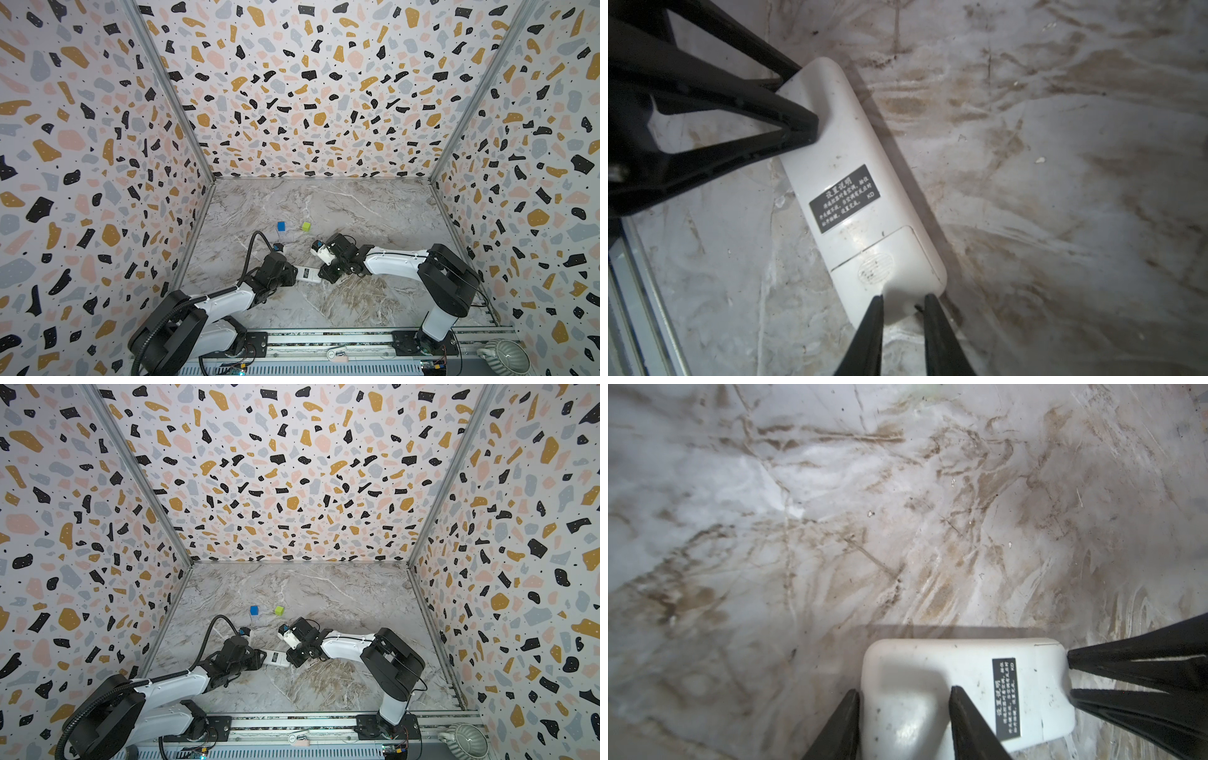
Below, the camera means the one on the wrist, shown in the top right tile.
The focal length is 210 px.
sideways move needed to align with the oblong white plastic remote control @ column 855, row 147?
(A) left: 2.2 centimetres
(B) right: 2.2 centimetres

A

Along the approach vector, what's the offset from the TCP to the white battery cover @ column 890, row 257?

1.1 centimetres.

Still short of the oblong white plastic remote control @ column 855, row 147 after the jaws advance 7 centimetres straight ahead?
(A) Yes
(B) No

B

